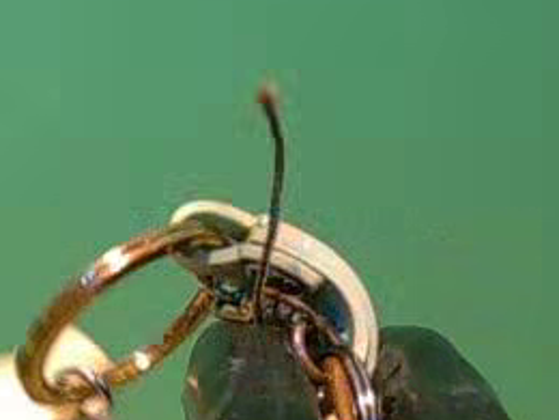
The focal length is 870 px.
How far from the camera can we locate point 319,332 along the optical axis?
3.56 inches

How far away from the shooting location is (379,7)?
8.27 inches

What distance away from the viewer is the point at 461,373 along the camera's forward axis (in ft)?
0.260

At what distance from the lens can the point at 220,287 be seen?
97 mm

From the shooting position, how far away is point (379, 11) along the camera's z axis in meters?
0.211

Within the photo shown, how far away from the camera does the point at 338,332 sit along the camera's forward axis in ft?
0.295
